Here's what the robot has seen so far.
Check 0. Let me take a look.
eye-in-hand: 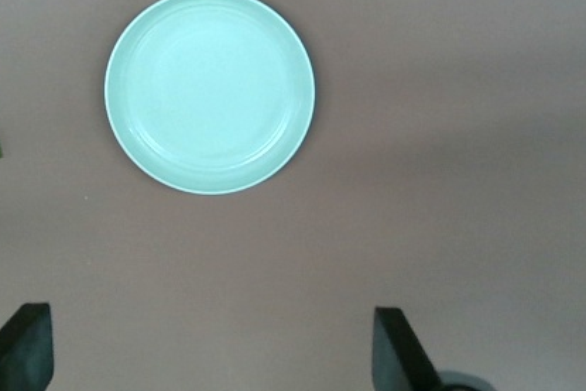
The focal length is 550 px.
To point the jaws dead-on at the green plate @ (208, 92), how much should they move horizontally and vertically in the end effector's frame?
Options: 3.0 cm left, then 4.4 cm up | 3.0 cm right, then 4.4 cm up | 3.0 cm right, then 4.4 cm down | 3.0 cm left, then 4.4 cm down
3.0 cm left, then 4.4 cm up
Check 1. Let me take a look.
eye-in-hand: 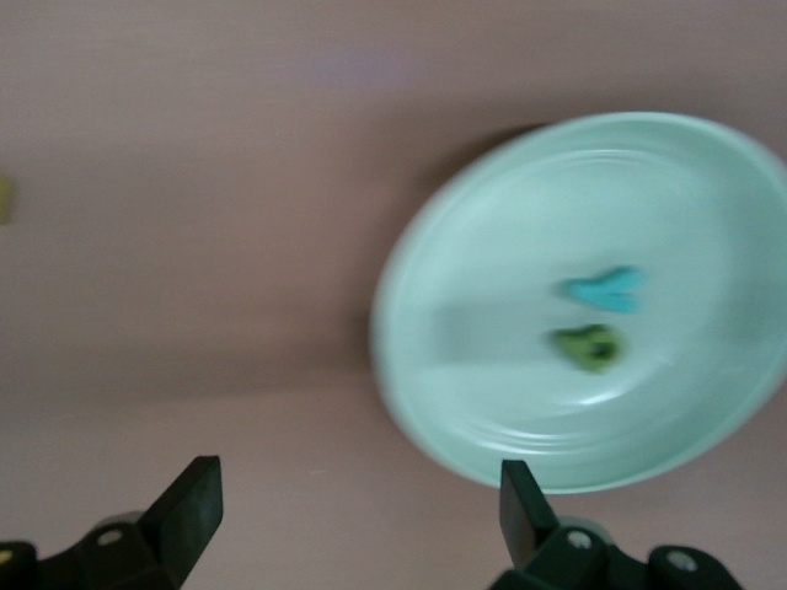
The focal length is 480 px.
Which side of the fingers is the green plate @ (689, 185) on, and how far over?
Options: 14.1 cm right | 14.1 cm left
14.1 cm right
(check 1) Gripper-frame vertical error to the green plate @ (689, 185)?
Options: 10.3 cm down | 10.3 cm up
10.3 cm up
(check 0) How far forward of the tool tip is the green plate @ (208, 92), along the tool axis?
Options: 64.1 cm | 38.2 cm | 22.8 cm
38.2 cm
